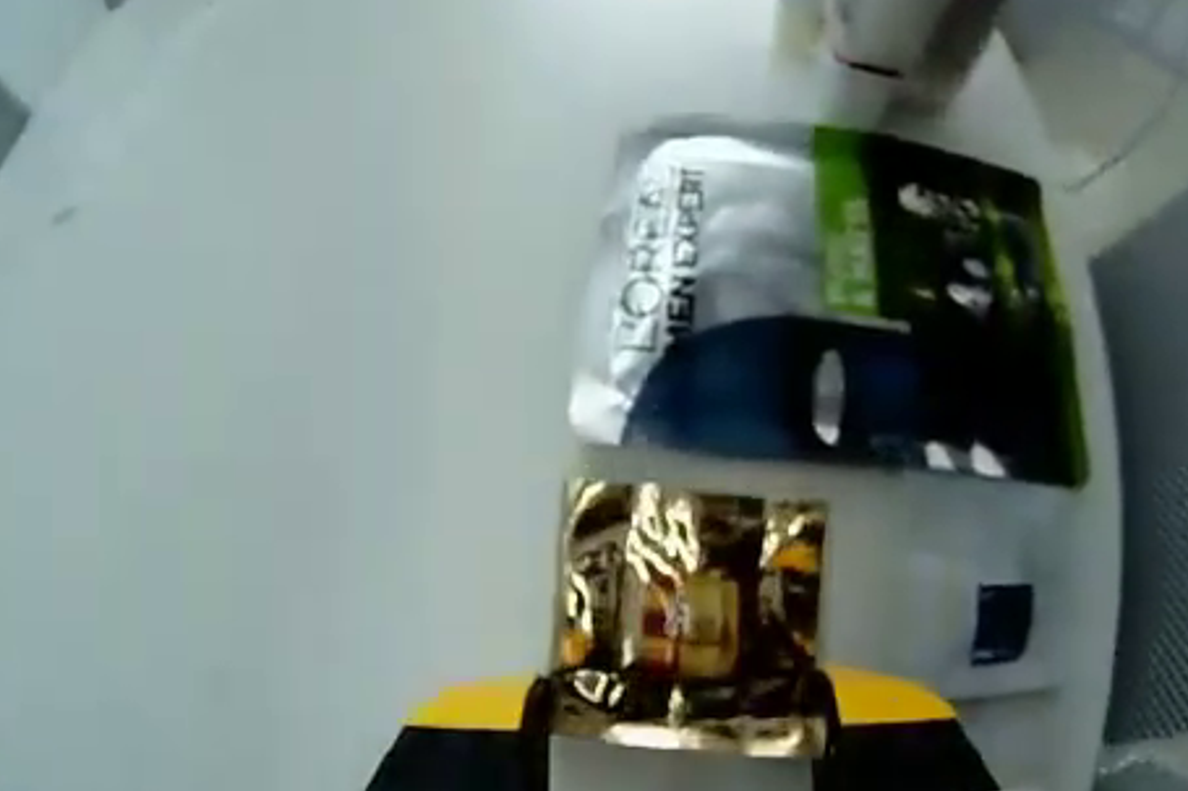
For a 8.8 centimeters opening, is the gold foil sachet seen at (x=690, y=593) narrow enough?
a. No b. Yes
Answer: b
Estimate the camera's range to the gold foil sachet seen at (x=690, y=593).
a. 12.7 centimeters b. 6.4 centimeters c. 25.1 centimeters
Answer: a
